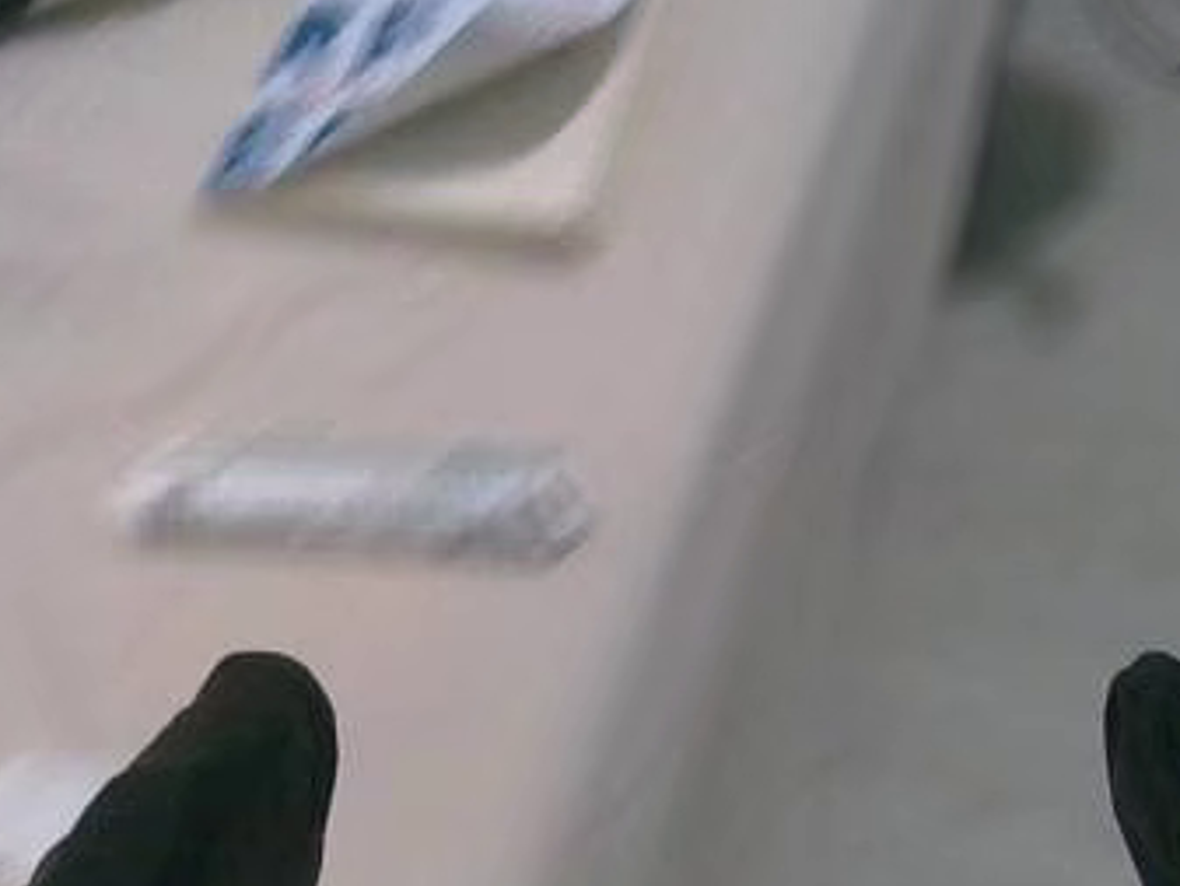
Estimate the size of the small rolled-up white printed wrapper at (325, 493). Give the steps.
Physical size ≈ 16.5 cm
Edge pixels: (125, 481), (590, 509)
Apparent size = √((590 - 125)² + (509 - 481)²) = 466 px
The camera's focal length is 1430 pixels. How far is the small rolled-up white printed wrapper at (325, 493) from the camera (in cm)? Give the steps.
Distance = focal length · physical size / apparent size = 1430 · 16.5 / 466 = 50.6 cm
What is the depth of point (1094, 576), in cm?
93.1
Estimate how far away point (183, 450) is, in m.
0.508
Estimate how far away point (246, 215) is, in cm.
56.0
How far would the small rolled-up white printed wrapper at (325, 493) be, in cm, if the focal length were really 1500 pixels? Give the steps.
Distance = focal length · physical size / apparent size = 1500 · 16.5 / 466 = 53.1 cm
